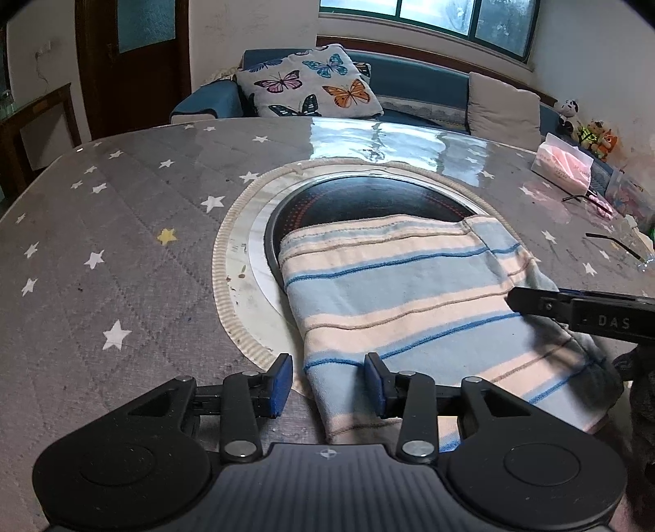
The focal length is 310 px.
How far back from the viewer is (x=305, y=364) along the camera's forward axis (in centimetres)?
15.8

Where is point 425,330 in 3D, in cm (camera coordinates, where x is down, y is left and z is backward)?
(2.4, -5.7, -17.4)

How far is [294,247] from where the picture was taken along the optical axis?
0.219 metres

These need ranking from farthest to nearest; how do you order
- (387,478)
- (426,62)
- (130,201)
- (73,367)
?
1. (426,62)
2. (130,201)
3. (73,367)
4. (387,478)

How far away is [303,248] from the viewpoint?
0.214 metres

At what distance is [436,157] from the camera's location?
40.7 cm

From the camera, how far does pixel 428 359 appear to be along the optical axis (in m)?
0.163

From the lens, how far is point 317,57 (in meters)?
1.226

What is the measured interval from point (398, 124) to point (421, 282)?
43.0 centimetres

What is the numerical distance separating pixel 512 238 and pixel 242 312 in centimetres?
22.6

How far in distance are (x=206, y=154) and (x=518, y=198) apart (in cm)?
43.4

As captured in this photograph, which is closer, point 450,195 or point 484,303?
point 484,303

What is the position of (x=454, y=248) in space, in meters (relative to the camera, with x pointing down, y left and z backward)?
(-0.031, -0.095, -0.219)

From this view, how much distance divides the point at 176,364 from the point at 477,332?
189mm

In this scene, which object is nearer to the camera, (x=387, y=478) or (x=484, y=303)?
(x=387, y=478)

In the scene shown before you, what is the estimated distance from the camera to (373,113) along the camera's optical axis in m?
1.337

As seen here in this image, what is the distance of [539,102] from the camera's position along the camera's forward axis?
4.692 feet

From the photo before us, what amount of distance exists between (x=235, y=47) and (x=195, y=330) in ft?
6.332

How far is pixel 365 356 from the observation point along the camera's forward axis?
0.150m

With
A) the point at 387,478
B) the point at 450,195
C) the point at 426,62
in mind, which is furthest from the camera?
the point at 426,62

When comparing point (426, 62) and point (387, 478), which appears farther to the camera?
point (426, 62)

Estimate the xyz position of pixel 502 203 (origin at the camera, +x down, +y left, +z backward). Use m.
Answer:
(-0.112, -0.223, -0.341)

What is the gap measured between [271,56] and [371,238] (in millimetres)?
1739
